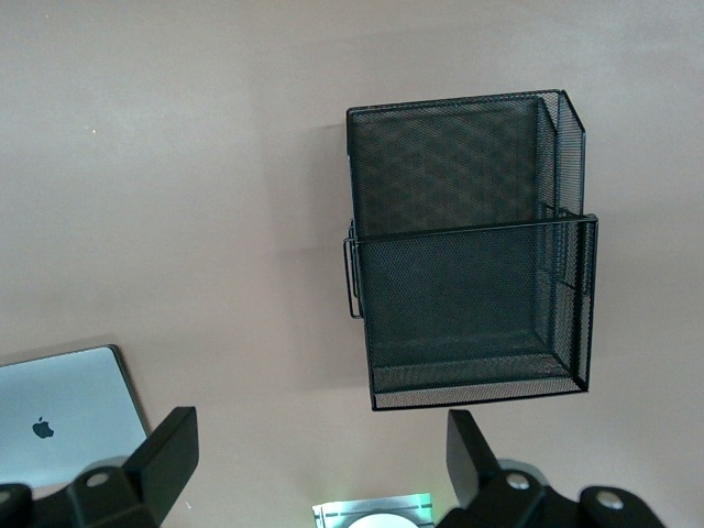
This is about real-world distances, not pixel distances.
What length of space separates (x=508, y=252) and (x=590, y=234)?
0.148m

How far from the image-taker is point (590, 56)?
0.525 m

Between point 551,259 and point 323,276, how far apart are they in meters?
0.300

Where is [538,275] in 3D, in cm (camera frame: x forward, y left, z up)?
(58.0, -25.1, -1.3)

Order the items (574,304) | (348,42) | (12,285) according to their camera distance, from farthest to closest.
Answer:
(12,285) > (348,42) > (574,304)

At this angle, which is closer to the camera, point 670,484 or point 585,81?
point 585,81

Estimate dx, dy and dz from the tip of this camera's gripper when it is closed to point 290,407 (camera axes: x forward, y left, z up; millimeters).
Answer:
(492, 87, -159)

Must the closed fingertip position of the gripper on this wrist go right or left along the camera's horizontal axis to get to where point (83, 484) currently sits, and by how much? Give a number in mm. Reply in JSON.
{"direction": "left", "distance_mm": 55}

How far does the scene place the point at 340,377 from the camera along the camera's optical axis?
2.106ft

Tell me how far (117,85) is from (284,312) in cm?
36.6

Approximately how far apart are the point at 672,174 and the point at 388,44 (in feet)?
1.353

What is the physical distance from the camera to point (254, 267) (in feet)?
1.956

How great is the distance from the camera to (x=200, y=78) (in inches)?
20.89

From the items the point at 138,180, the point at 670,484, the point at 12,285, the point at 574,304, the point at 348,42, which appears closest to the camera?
the point at 574,304

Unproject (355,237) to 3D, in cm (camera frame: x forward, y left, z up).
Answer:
(45.1, -0.1, 3.0)

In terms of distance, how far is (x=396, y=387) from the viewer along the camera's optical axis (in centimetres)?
50.4

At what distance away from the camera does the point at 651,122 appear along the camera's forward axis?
0.545 meters

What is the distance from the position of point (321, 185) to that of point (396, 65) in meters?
0.176

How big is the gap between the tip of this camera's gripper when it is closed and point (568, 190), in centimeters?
42.3

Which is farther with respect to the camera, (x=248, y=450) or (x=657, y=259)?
(x=248, y=450)

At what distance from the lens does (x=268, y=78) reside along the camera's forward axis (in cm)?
53.1

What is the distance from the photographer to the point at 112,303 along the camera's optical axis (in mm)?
609

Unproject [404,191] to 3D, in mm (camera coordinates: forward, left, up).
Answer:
(566, -66, 98)

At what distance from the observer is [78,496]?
0.100 metres

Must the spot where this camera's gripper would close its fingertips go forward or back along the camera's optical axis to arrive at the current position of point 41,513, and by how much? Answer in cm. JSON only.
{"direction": "back", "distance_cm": 6.3}

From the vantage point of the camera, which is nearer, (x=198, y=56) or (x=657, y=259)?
(x=198, y=56)

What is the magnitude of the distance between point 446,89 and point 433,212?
0.156 meters
